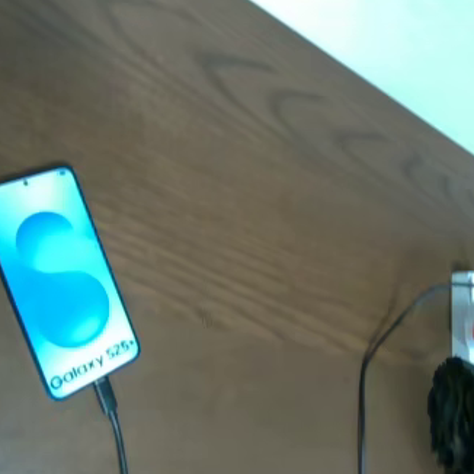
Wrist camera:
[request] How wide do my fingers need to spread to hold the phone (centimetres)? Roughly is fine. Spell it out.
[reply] Seven centimetres
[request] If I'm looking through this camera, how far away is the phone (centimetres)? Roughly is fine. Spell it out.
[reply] Thirty-four centimetres
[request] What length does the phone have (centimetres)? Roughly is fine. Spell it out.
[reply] Sixteen centimetres
